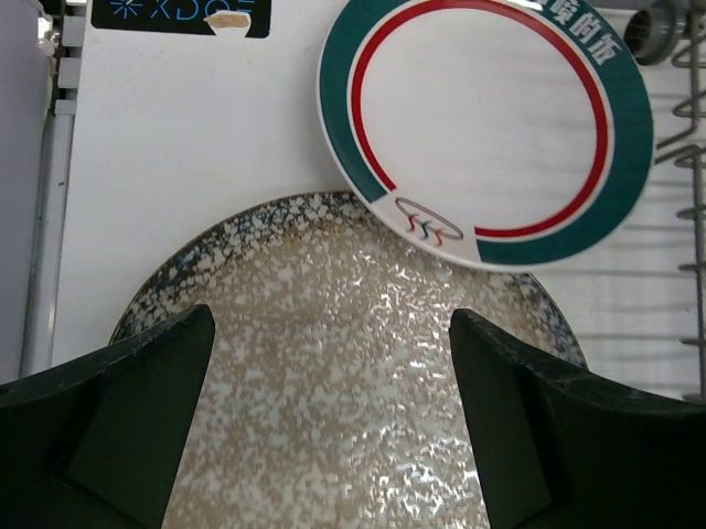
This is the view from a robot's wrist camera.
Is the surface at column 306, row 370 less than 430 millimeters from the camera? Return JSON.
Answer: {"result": true}
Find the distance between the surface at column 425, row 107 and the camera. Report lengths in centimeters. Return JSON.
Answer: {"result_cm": 26.3}
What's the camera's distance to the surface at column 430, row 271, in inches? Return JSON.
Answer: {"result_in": 10.0}
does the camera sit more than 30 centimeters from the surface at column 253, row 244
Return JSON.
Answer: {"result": false}
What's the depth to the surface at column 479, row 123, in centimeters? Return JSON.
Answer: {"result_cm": 26.5}
